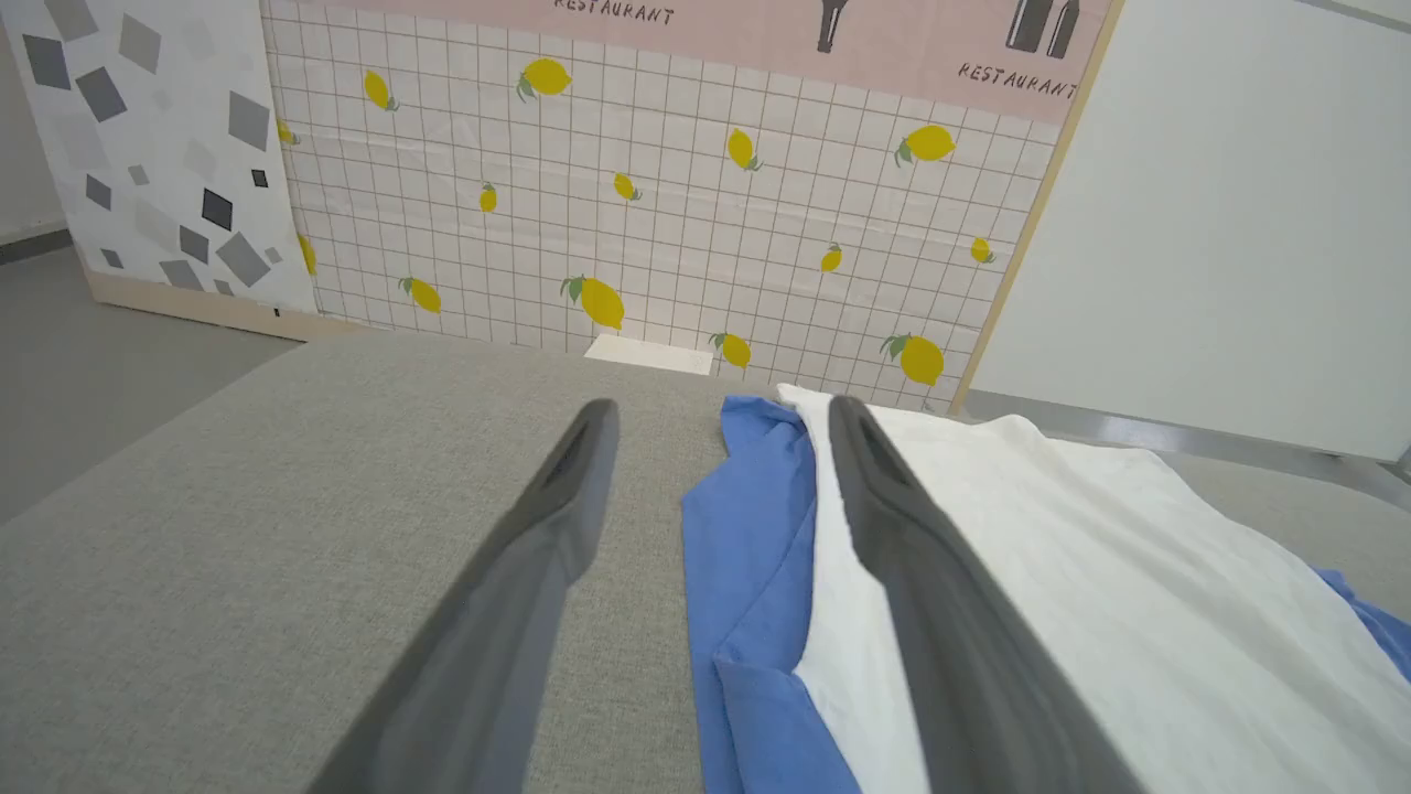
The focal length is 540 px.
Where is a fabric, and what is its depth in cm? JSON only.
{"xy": [746, 511], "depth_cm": 31.9}
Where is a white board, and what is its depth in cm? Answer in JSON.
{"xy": [1207, 312], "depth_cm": 104.7}
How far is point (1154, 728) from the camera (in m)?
0.24
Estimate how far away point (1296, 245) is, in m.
0.97
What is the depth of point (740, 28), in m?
0.77
